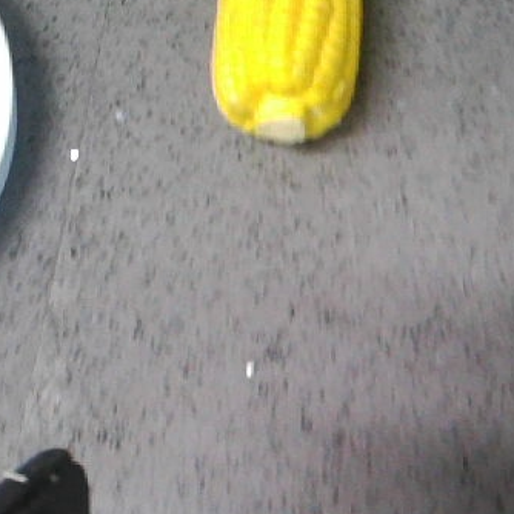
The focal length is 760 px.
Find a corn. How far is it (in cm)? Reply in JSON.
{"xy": [287, 31], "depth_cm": 24.4}
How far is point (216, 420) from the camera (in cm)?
25.5
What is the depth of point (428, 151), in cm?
27.6
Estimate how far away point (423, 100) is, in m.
0.282
